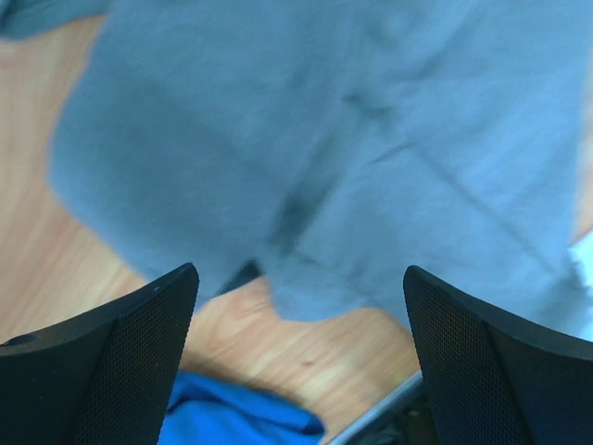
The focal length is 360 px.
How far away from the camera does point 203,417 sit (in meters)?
0.28

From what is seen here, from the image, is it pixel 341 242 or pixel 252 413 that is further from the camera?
pixel 252 413

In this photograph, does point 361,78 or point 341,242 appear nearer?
point 361,78

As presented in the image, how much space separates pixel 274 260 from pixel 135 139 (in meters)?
0.12

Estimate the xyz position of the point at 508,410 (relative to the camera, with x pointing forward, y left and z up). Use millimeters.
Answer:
(75, -43, -39)

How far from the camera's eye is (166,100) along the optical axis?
0.21 metres

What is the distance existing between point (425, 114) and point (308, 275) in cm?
13.9

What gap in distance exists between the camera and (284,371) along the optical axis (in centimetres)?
31.8

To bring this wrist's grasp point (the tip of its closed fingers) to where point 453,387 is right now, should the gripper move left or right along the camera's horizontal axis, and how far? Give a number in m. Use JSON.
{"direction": "right", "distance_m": 0.044}

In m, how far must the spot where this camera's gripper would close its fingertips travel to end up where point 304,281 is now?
0.13

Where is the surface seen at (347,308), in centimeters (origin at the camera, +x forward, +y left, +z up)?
(29.0, -3.6, -6.7)

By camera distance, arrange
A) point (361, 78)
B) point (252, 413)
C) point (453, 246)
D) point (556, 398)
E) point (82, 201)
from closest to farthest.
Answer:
1. point (556, 398)
2. point (361, 78)
3. point (82, 201)
4. point (453, 246)
5. point (252, 413)

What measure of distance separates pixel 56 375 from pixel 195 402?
0.786ft

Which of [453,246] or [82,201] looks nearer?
[82,201]

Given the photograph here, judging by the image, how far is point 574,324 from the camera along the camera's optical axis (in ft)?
0.97

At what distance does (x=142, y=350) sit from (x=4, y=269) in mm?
232

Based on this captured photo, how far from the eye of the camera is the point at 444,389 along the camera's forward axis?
0.11 metres

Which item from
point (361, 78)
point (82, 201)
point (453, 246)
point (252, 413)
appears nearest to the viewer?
point (361, 78)

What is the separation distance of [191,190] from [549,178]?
24.8 cm

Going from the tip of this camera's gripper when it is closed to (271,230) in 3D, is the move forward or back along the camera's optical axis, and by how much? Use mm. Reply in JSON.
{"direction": "forward", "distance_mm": 107}

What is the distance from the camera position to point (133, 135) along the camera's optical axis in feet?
0.73

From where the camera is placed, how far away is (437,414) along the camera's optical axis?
0.375 ft

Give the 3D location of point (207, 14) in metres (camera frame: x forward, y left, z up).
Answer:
(0.196, 0.052, 0.116)

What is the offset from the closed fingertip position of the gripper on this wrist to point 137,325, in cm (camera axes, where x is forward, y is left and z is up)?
(-5.3, 4.3, -0.7)

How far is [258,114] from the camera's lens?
22.1 cm

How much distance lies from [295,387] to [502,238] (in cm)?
21.6

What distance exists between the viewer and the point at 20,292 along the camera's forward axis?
10.49 inches
